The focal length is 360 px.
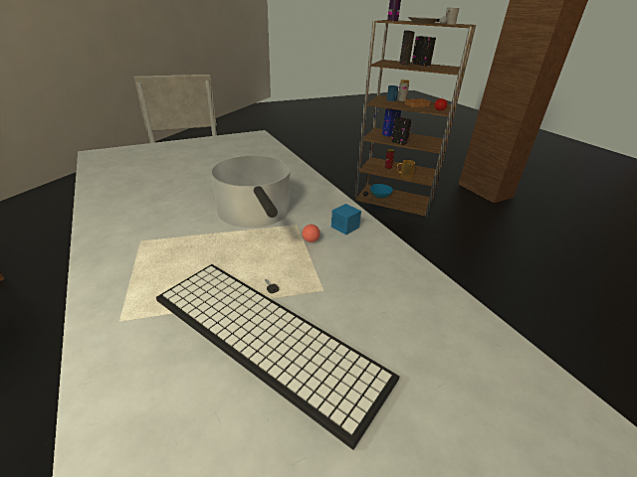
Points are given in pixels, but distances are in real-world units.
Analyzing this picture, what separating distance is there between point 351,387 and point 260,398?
13.4 cm

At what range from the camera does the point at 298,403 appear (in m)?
0.50

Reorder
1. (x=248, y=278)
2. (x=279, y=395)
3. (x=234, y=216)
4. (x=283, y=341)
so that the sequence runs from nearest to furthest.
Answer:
(x=279, y=395), (x=283, y=341), (x=248, y=278), (x=234, y=216)

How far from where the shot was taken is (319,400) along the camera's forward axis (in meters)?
0.50

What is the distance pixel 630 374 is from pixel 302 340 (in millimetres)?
1650

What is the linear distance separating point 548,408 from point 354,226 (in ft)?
1.73

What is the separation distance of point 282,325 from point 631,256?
255.3 cm

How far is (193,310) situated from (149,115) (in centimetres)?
191.4

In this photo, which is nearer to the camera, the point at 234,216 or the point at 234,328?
the point at 234,328

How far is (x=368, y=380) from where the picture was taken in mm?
527

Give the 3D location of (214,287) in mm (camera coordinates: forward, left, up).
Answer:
(682, 199, -94)

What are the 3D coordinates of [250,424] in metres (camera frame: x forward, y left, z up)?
(0.483, 0.092, -0.253)

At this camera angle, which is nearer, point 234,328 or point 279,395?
point 279,395

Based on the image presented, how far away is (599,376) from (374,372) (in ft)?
4.81

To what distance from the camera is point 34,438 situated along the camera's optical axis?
46.60 inches

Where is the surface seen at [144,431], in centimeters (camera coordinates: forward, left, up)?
(47.0, 22.9, -25.5)

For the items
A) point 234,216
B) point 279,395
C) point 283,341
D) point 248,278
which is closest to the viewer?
point 279,395

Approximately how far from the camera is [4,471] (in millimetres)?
1100

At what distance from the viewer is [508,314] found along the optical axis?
174.7 centimetres

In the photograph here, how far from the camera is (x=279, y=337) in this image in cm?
58.7

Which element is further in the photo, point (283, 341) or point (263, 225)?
point (263, 225)

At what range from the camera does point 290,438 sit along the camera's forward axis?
18.48 inches

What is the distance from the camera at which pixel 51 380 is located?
4.473 feet
